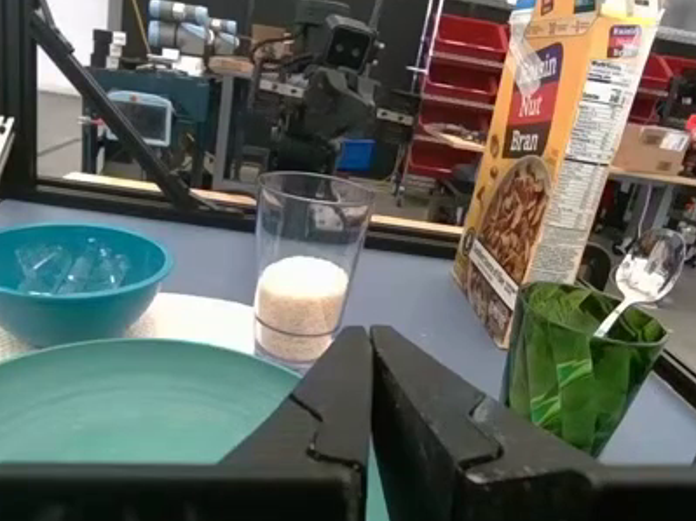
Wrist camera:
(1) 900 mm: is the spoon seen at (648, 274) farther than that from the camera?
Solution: Nope.
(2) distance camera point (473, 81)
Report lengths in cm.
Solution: 444.3 cm.
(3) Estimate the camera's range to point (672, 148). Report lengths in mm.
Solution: 3234 mm.
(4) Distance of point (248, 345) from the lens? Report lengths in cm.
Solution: 46.2 cm.
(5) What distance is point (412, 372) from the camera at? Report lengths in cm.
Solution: 8.2 cm.
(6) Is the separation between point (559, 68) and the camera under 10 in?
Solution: Nope.
